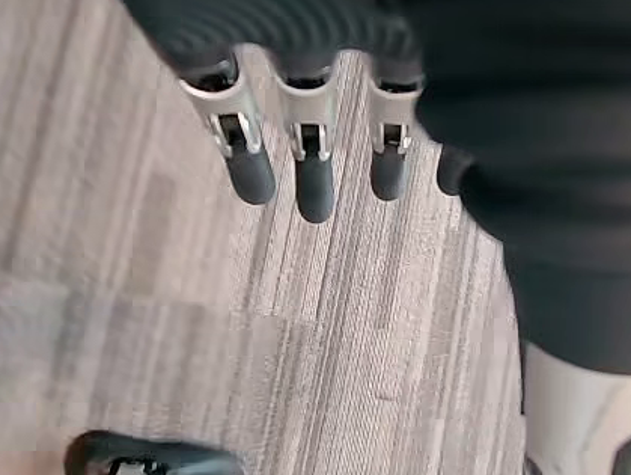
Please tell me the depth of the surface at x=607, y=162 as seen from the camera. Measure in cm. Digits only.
5.3
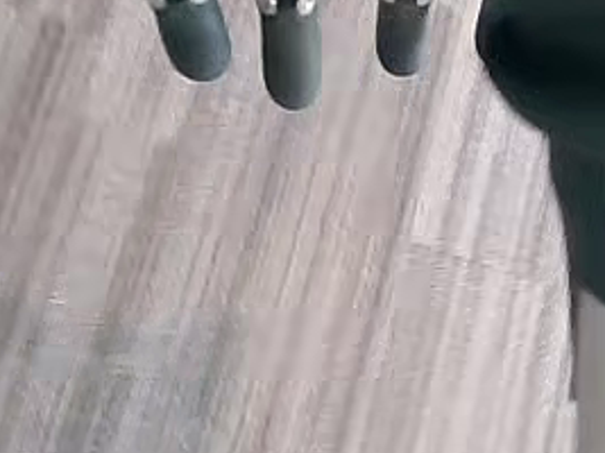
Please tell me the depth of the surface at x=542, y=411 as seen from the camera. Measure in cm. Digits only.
70.7
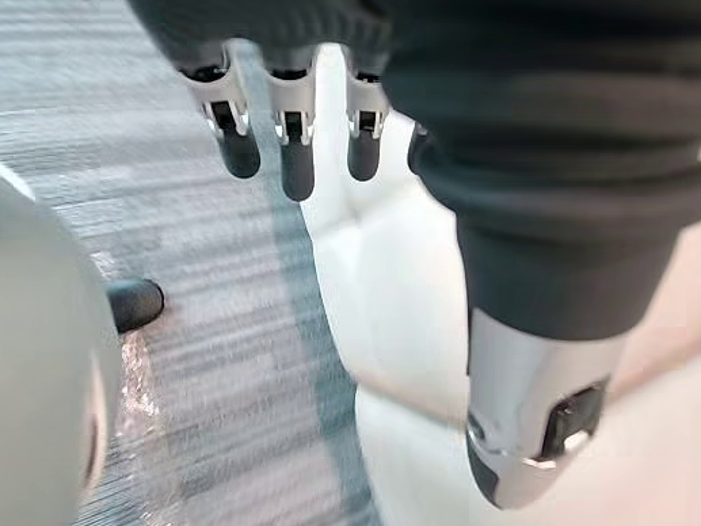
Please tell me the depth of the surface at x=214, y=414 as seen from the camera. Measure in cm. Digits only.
56.6
